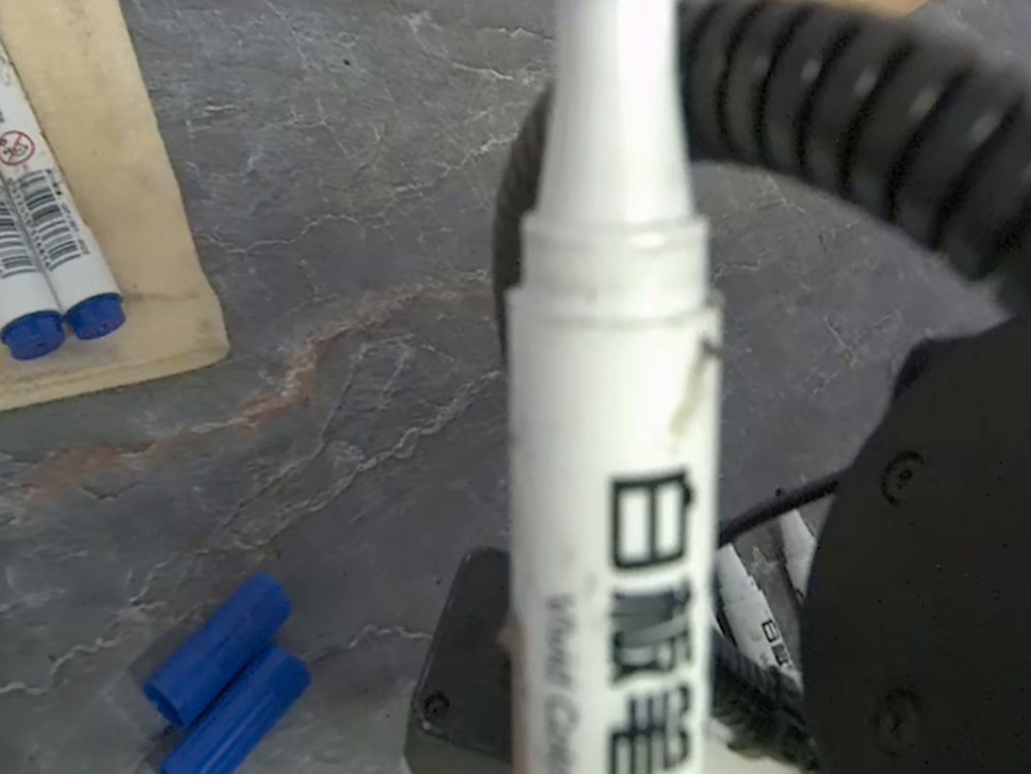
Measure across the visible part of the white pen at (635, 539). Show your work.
Real size ~ 1.2 cm
Endpoints: (513, 541), (713, 538)
Size in the image = sqrt((713 - 513)**2 + (541 - 538)**2) = 200 px
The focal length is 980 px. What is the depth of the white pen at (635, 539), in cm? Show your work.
Depth = focal length * real size / size in the image = 980 * 1.2 / 200 = 5.9 cm
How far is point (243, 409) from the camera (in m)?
0.263
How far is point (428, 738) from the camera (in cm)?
15.7
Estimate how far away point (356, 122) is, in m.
0.323
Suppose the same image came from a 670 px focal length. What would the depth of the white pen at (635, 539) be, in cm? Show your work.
Depth = focal length * real size / size in the image = 670 * 1.2 / 200 = 4.0 cm
